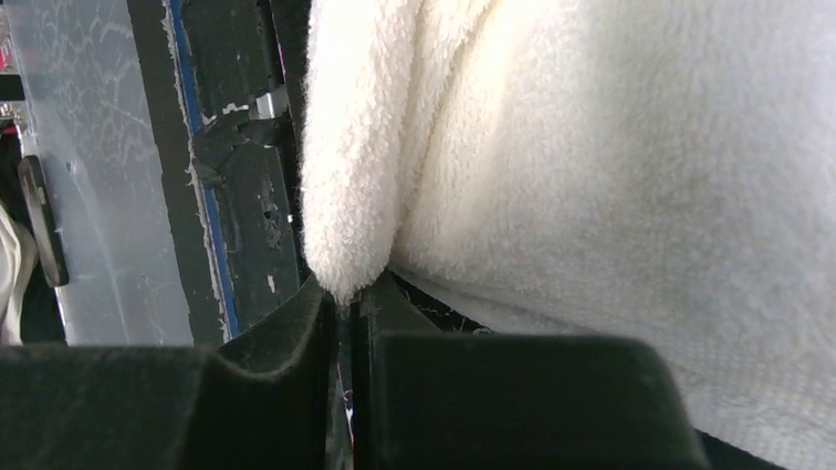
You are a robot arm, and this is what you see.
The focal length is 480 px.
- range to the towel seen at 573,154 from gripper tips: 7.5 cm.
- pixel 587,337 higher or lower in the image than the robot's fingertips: Lower.
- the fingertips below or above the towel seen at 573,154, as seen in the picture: Below.
